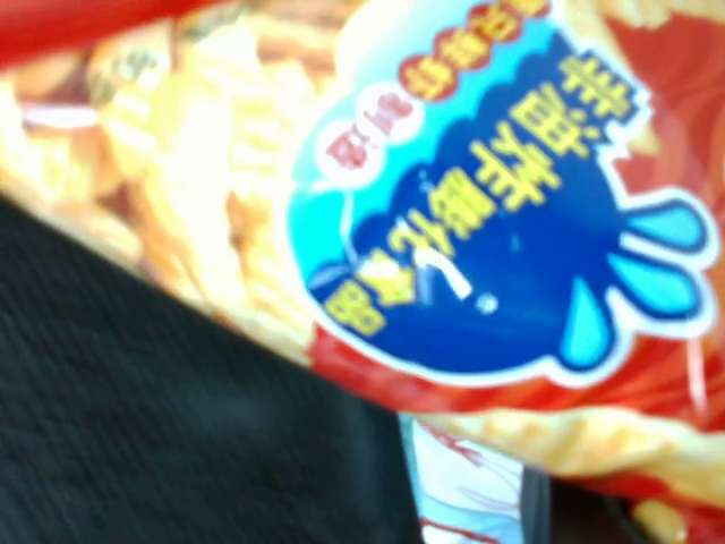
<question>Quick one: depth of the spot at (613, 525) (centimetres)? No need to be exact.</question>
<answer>I'd estimate 8 centimetres.</answer>
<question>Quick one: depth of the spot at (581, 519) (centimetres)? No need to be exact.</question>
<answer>I'd estimate 8 centimetres.</answer>
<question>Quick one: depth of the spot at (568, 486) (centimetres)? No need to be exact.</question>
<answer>I'd estimate 9 centimetres.</answer>
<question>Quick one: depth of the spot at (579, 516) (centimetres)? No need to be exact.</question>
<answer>I'd estimate 9 centimetres.</answer>
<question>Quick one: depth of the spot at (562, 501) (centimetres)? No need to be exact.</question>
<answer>I'd estimate 9 centimetres.</answer>
